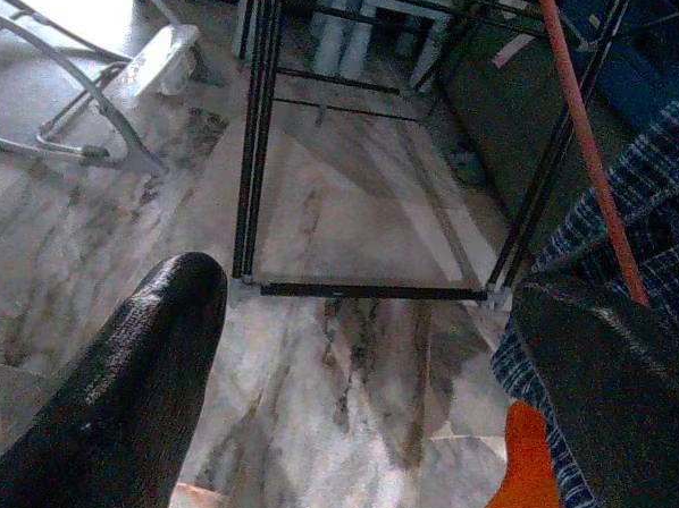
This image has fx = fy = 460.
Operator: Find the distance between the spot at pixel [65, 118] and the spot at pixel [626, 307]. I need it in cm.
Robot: 120.5 centimeters.
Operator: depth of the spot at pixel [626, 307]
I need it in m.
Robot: 0.075 meters.
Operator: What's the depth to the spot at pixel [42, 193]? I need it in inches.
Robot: 35.9 inches.
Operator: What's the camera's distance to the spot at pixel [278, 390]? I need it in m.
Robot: 0.814 meters.
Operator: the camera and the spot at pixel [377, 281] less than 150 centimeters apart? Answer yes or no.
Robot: Yes.
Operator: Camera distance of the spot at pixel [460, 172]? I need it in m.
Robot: 1.312 meters.
